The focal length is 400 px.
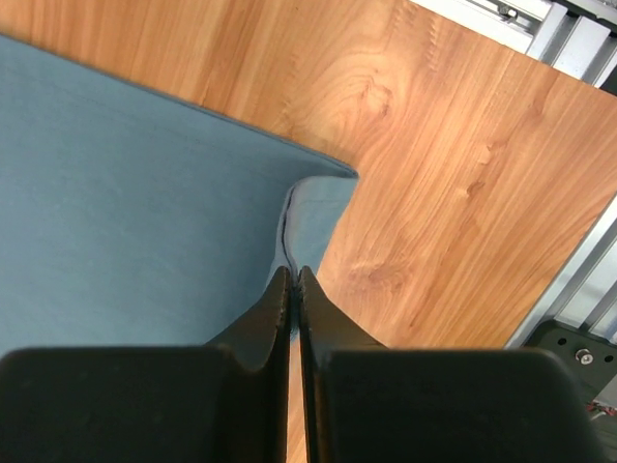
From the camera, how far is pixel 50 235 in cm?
25.8

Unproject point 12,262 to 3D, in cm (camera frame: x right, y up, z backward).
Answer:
(-20.2, -2.1, -26.6)

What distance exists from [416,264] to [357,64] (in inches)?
5.27

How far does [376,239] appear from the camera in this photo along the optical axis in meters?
0.265

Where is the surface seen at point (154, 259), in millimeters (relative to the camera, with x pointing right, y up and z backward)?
(-103, -19, -267)

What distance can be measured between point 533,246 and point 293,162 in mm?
169

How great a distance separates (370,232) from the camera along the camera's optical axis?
0.862 feet

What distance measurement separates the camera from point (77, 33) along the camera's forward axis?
212 mm

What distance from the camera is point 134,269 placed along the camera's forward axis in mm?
269

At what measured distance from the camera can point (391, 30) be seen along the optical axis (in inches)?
8.47

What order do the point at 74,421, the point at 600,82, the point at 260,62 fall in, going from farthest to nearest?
the point at 600,82
the point at 260,62
the point at 74,421

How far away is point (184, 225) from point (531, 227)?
226 millimetres

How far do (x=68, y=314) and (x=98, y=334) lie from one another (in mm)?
25

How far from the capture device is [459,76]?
0.225 metres

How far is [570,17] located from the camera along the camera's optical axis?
9.15 inches

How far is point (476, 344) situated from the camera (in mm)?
301

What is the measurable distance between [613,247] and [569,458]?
0.301 metres

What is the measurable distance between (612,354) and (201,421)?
36.1 centimetres

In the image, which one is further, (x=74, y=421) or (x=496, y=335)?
(x=496, y=335)

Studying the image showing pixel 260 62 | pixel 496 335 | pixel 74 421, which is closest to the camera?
pixel 74 421

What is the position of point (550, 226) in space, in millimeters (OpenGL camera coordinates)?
(158, 3, -263)

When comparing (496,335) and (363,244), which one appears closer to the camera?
(363,244)

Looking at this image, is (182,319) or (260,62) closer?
(260,62)
